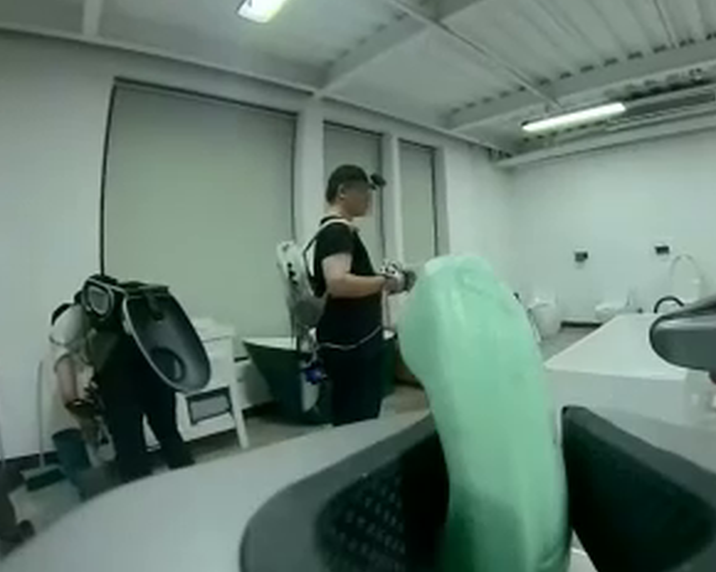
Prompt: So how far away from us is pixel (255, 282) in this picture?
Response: 343.6cm.

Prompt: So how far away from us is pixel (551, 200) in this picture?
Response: 465.4cm.

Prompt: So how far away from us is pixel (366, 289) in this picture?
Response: 172.8cm.

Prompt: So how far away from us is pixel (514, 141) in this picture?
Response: 469.3cm.

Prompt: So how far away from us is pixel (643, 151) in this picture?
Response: 349.7cm.

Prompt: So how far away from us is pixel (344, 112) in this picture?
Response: 371.1cm.

